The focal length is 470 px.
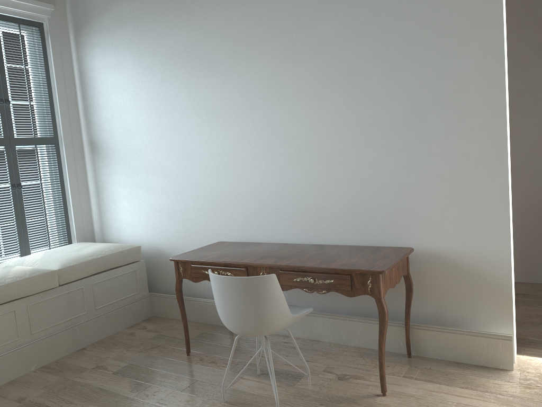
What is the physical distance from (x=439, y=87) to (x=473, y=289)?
1161 mm

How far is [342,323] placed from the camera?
304 centimetres

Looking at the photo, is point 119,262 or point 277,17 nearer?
point 277,17

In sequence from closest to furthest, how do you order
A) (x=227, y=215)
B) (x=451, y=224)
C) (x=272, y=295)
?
(x=272, y=295) → (x=451, y=224) → (x=227, y=215)

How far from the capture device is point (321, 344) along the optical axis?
3097 millimetres

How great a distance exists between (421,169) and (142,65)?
7.76ft

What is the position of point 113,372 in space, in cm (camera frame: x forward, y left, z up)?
(294, 99, -106)

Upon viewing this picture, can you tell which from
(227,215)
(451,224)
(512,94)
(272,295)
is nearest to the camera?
(272,295)

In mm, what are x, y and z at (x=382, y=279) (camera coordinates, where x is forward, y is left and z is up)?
(2326, -552, -374)

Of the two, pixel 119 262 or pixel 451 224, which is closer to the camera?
pixel 451 224

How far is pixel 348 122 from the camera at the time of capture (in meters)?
2.94

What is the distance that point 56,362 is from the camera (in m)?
3.18

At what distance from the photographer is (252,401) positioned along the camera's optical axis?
2.45m

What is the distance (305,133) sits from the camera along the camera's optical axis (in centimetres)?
310

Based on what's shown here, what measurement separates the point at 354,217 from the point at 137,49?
2.23 meters

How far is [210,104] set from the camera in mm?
3475

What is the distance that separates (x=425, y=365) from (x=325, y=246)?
898mm

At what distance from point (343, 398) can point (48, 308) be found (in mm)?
2055

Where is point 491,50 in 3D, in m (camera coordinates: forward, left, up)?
(2.47, -1.16, 0.81)

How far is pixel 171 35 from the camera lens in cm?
358

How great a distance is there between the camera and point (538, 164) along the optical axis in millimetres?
3837

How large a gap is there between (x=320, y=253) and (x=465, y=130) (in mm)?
1065

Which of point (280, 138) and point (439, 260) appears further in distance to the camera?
point (280, 138)
